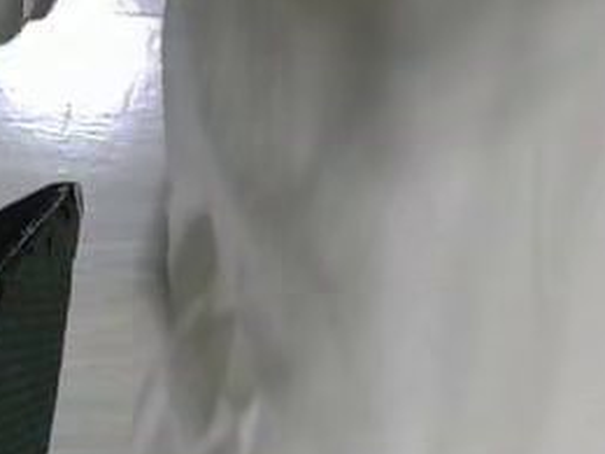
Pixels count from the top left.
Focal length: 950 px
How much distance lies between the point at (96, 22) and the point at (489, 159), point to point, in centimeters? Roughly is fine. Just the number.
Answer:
47
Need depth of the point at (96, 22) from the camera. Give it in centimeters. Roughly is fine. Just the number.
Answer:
61
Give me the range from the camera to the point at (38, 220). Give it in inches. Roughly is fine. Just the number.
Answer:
4
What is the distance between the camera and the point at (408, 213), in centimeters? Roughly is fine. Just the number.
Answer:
21
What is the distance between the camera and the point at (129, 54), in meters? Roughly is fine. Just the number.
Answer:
0.62
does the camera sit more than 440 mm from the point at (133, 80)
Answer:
Yes.
